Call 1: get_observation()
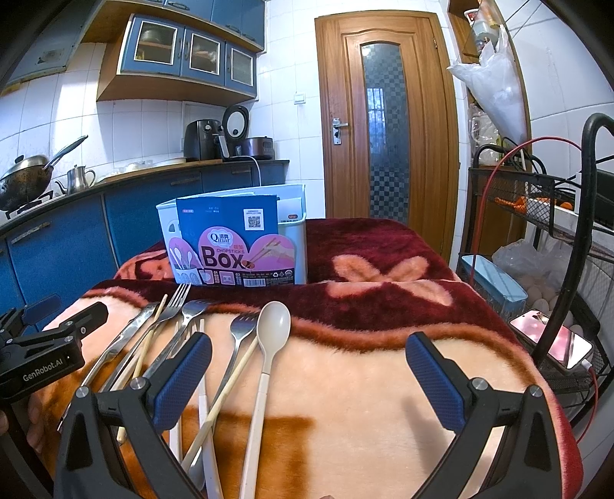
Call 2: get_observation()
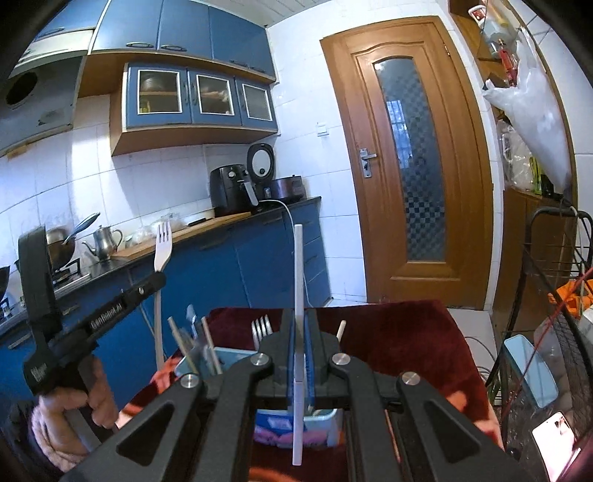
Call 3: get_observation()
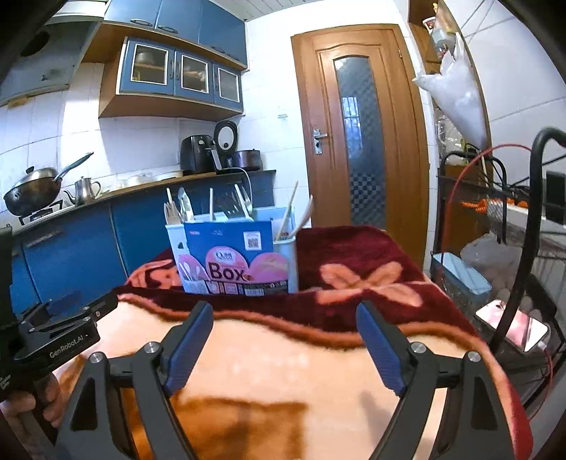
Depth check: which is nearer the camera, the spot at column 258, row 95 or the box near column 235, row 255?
the box near column 235, row 255
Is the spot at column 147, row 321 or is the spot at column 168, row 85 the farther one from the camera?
the spot at column 168, row 85
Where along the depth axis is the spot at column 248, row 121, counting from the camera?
1537mm
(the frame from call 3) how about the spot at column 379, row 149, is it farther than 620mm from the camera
yes
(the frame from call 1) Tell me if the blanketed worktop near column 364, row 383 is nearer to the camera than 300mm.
yes
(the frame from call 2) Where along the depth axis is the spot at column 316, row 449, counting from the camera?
199mm
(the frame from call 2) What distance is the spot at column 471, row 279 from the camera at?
1091mm
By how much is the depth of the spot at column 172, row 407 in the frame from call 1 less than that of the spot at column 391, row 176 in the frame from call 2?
1117mm
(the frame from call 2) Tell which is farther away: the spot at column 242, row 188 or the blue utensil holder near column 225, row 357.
the spot at column 242, row 188
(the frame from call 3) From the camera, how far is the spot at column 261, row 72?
1334mm
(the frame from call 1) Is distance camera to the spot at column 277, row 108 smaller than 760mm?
no
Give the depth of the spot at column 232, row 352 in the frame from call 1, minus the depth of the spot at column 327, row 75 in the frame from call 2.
-955mm
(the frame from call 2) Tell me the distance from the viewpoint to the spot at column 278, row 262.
1210mm
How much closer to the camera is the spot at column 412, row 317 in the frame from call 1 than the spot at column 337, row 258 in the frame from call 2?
1407mm
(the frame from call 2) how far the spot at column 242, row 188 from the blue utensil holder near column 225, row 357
1073mm
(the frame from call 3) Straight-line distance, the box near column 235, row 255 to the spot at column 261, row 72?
1773mm
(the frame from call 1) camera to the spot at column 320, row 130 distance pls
1348mm
